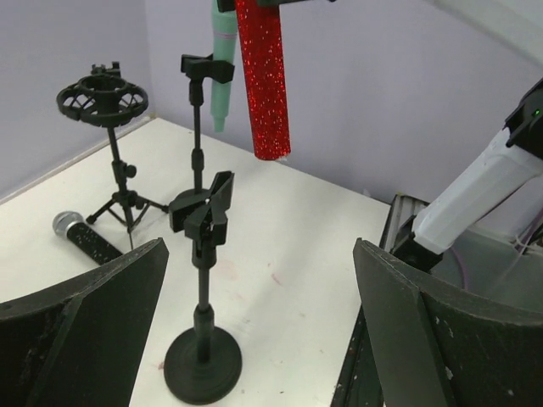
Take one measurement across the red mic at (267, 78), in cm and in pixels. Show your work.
Real size ≈ 3.6 cm
Opposite edges: (245, 81), (284, 76)
Size in pixels = sqrt((284 - 245)^2 + (81 - 76)^2) = 39 px
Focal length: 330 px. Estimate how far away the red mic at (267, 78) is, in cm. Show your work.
Depth = focal length * real size / size in pixels = 330 * 3.6 / 39 = 30.5 cm
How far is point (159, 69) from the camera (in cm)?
91.7
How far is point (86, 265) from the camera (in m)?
0.57
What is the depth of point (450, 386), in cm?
6.9
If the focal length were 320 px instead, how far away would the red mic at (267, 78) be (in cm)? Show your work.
Depth = focal length * real size / size in pixels = 320 * 3.6 / 39 = 29.5 cm
